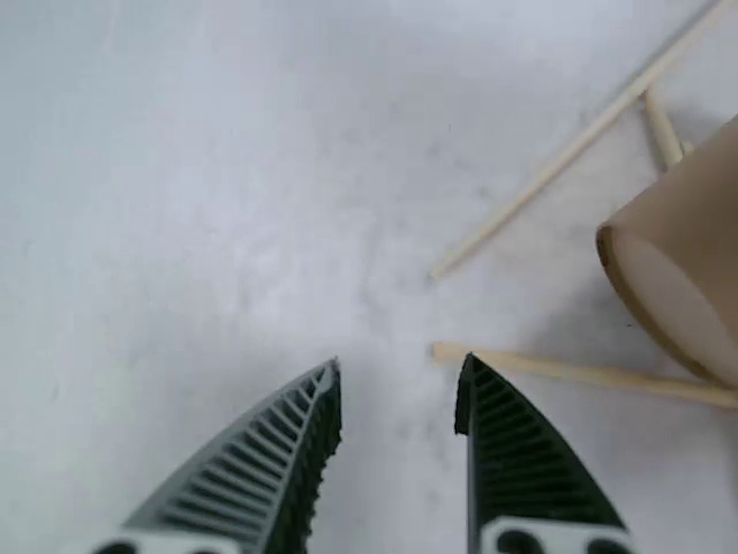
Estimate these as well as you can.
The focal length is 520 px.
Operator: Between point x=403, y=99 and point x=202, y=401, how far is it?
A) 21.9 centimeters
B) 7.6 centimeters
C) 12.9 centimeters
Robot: C) 12.9 centimeters
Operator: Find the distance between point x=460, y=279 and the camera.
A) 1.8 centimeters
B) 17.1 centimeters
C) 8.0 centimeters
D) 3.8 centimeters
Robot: B) 17.1 centimeters
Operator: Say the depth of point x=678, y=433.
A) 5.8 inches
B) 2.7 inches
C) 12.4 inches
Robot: A) 5.8 inches
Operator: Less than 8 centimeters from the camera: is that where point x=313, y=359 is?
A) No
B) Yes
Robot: A) No
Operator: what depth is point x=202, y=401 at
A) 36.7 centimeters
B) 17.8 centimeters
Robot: B) 17.8 centimeters
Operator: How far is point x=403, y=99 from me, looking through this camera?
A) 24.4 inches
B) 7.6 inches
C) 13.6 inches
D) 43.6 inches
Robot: B) 7.6 inches
